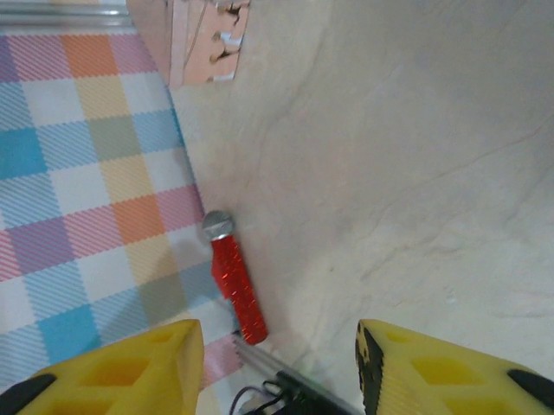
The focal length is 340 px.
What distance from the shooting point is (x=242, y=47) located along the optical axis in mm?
401

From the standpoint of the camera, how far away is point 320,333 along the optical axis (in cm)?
42.5

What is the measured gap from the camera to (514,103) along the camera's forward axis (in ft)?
0.594

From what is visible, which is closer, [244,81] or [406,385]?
[406,385]

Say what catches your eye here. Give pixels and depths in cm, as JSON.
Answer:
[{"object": "plaid wall", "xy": [79, 156], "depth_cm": 66.5}, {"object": "rounded silver cap", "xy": [218, 225], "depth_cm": 55.3}]

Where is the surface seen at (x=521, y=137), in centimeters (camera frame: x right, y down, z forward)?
(13.5, -3.9, 18.2)

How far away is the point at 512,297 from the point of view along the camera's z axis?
0.687ft

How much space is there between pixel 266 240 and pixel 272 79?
22.1 cm

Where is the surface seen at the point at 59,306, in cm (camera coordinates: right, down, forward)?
(-39.6, 18.2, 62.5)

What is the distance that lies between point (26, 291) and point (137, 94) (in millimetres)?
441

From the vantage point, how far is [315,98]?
31.6 cm

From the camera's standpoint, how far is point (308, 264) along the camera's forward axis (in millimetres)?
405

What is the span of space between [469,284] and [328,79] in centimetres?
19.7

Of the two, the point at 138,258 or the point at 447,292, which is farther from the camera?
the point at 138,258

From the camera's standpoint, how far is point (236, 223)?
56.4 cm

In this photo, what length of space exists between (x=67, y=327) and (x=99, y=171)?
302 mm

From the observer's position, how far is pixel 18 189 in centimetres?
61.5

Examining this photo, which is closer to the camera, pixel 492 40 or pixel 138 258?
pixel 492 40
